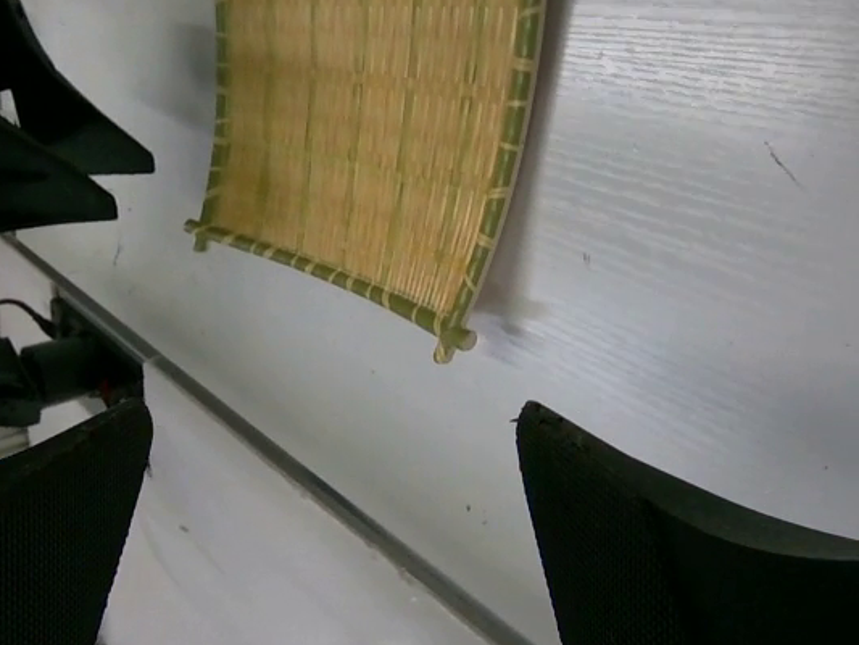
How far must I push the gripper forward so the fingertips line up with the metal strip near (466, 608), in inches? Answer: 0.9 inches
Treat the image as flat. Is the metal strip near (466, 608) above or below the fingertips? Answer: below
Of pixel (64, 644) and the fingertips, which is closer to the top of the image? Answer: the fingertips
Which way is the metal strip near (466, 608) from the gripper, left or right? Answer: right
